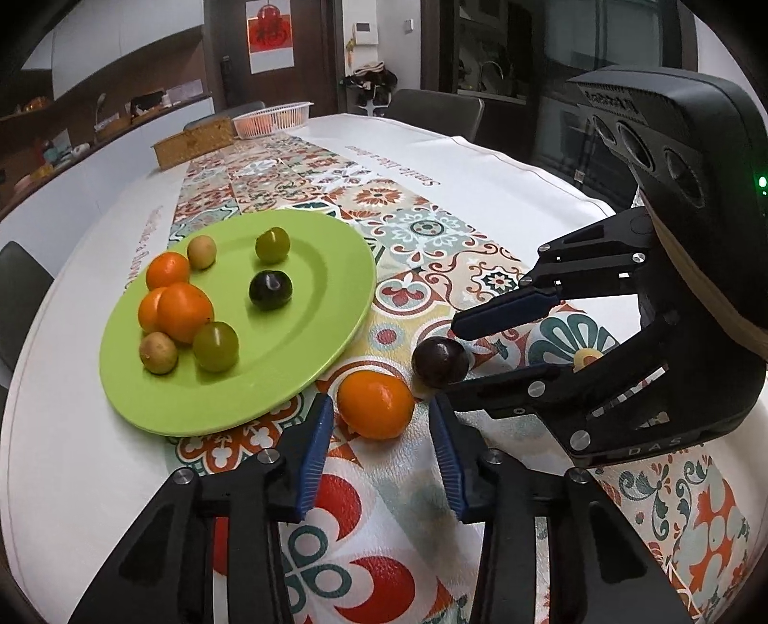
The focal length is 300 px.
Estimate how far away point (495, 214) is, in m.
0.290
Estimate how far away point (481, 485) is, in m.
0.069
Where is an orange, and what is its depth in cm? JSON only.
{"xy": [377, 403], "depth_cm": 12.0}
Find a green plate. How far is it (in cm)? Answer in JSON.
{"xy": [289, 345], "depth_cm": 15.9}
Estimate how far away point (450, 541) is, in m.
0.100
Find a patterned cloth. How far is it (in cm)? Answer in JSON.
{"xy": [382, 551], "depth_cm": 9.8}
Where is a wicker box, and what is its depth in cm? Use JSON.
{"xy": [190, 144], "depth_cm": 62.0}
